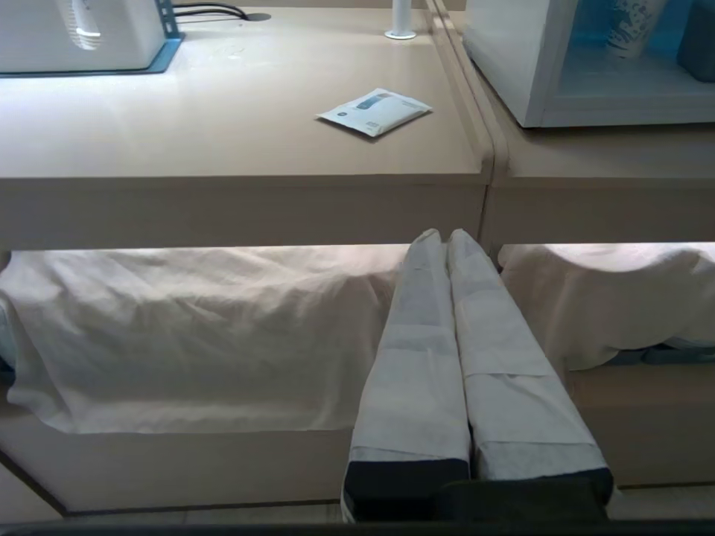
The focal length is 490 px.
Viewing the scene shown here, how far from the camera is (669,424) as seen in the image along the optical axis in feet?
2.99

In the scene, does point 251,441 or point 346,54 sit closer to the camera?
point 346,54

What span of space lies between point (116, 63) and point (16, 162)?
0.27 meters

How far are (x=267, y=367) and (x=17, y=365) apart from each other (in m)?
0.43

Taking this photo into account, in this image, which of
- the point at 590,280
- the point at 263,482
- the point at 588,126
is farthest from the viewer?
the point at 263,482

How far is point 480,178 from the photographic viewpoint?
0.53m

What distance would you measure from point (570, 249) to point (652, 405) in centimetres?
35.2

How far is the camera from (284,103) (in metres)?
0.68

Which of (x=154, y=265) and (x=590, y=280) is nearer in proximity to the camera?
(x=590, y=280)

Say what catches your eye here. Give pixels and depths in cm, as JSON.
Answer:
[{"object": "white cloth", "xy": [178, 336], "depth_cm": 86.7}]

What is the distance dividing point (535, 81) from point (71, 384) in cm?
89.9

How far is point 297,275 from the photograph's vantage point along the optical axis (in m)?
0.85

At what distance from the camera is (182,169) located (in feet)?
1.78

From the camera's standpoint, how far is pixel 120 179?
21.19 inches

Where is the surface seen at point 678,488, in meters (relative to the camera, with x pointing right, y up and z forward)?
(0.792, -0.547, 1.118)

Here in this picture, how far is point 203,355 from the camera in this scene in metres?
0.88

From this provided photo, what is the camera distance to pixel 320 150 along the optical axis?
22.46 inches

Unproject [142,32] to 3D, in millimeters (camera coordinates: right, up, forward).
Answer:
(-316, 348, 752)
